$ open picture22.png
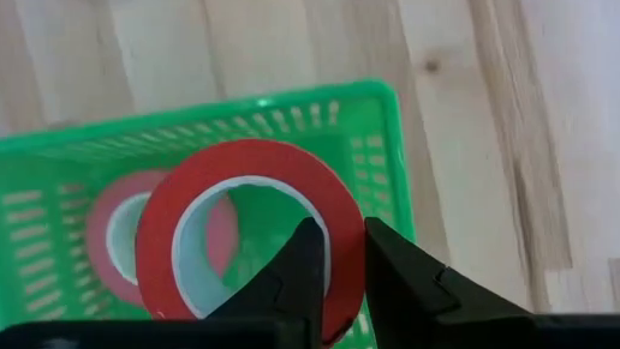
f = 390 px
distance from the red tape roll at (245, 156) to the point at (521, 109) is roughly 5.3 inches
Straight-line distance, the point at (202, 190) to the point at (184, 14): 4.4 inches.
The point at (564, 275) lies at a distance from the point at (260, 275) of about 6.4 inches.
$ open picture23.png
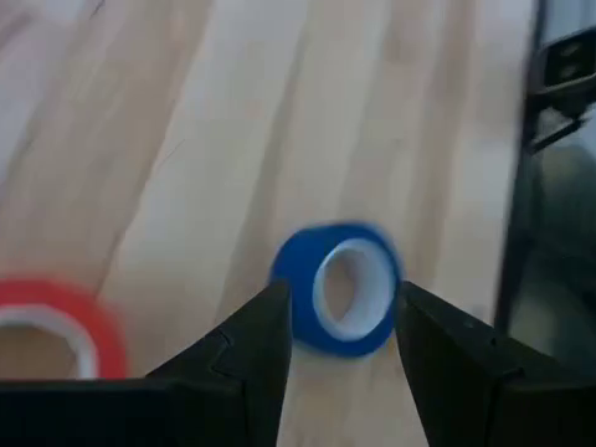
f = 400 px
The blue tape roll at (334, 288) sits 8.2 inches from the camera.
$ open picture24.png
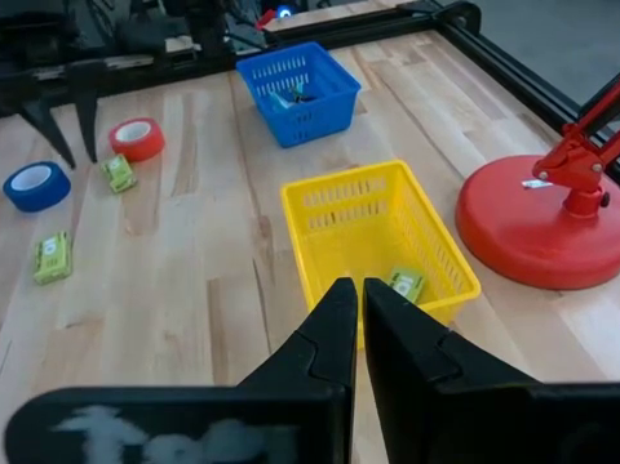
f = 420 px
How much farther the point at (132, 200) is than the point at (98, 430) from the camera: 16.7 inches.
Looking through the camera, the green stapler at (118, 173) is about 18.5 inches away.
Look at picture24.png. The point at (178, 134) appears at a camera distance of 21.1 inches.
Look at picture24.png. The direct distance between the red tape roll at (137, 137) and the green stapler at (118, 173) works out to 2.6 inches.
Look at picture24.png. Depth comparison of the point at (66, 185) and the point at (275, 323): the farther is the point at (66, 185).
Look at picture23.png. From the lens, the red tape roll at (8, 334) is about 5.4 inches away.
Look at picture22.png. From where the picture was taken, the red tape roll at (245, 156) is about 3.8 inches away.
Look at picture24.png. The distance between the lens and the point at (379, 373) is 3.5 inches.
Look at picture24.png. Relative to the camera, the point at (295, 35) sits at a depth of 26.6 inches.
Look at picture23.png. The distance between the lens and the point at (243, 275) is 7.2 inches.
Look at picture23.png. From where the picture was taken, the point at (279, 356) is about 3.4 inches away.
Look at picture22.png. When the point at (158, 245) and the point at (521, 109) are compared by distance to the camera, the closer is the point at (158, 245).
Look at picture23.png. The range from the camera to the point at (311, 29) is 8.4 inches.
